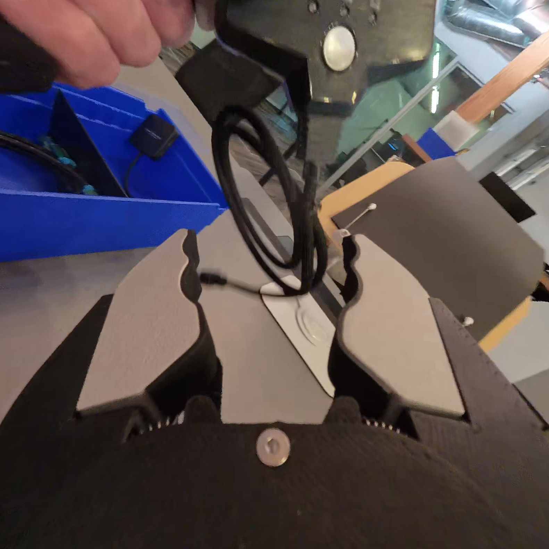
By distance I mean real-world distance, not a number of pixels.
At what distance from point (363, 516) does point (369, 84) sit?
0.138 metres

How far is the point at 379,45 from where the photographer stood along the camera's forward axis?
10.6cm

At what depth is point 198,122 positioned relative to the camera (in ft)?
2.730

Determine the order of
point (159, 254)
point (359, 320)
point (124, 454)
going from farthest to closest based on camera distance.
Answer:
1. point (159, 254)
2. point (359, 320)
3. point (124, 454)

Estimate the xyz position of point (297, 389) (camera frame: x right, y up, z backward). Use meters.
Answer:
(0.034, -0.167, -0.424)

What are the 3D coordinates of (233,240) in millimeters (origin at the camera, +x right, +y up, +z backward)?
(-82, 69, -551)

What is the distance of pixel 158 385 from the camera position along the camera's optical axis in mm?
64

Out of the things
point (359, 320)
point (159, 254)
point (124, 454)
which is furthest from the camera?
point (159, 254)

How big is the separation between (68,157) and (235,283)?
0.918 ft

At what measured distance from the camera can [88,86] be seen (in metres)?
0.111

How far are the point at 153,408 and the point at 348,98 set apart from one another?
0.415ft

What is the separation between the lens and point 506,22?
8.431 ft

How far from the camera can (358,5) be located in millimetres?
101

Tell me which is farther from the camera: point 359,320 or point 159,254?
point 159,254

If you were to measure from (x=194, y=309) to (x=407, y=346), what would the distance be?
59 mm

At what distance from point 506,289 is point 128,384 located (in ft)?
1.896

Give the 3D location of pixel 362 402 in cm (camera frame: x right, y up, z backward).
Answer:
(2.2, -3.1, -7.1)

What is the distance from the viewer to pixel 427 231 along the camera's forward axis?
1.577 feet

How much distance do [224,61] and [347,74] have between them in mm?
1426

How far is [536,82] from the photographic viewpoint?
9.631 ft

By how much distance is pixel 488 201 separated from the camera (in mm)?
589

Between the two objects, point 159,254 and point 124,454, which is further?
point 159,254

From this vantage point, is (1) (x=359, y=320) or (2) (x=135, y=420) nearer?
(2) (x=135, y=420)
